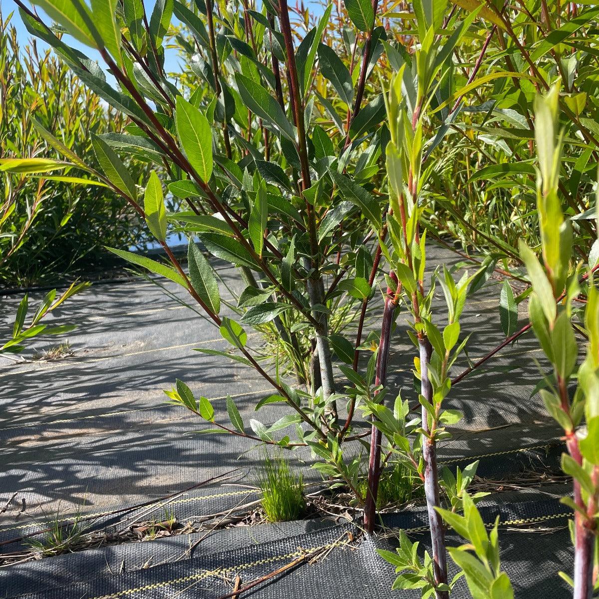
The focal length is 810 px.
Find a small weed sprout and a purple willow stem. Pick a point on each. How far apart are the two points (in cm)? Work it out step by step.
Small weed sprout: at (281, 490), depth: about 102.6 cm
Purple willow stem: at (377, 432), depth: about 86.6 cm
Offset across the image: about 14.6 cm
Depth offset = 102.6 - 86.6 = 16.0 cm
Straight-line distance = sqrt(offset across the image^2 + depth offset^2) = sqrt(14.6^2 + 16.0^2) = 21.7 cm
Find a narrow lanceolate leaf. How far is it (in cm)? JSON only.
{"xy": [315, 47], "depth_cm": 80.0}
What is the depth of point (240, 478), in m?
1.157
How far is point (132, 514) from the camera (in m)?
1.089
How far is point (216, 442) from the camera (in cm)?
128.1
